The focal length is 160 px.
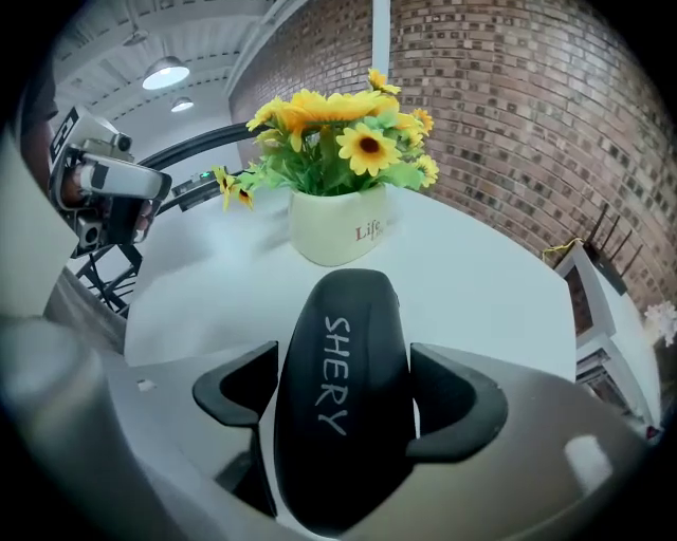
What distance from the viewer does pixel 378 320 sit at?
0.310 feet

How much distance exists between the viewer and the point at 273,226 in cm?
25.1

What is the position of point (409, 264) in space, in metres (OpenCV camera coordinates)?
(0.085, -0.003, 0.184)

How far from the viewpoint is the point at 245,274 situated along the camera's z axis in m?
0.181

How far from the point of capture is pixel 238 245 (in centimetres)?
22.2

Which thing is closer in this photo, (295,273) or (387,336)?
(387,336)

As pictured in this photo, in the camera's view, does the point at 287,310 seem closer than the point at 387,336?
No

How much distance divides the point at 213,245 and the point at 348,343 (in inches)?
10.86

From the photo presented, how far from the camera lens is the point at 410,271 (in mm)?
177

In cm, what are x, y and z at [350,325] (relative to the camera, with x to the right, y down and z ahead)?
(0.6, 3.5, 9.0)

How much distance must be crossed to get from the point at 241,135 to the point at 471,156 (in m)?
1.099

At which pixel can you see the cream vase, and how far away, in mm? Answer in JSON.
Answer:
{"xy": [340, 226], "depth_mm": 162}

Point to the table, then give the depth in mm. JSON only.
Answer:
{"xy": [477, 284], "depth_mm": 160}

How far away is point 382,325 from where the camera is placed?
93mm

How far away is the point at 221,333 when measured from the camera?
0.131 metres

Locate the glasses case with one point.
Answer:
(342, 348)

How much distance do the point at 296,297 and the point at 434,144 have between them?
1052 mm

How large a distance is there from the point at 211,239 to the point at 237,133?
2.046 feet

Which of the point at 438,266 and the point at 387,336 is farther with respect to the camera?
the point at 438,266

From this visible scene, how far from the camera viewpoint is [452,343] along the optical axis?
0.118 m
